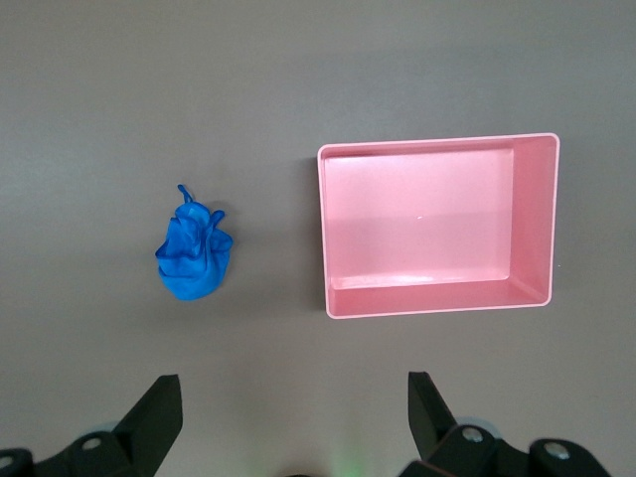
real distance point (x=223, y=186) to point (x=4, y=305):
42.6 centimetres
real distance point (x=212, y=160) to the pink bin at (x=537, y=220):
49.6 centimetres
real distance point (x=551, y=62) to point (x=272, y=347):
62.8 centimetres
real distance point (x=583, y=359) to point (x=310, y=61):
67.9 centimetres
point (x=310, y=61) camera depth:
57.0 centimetres
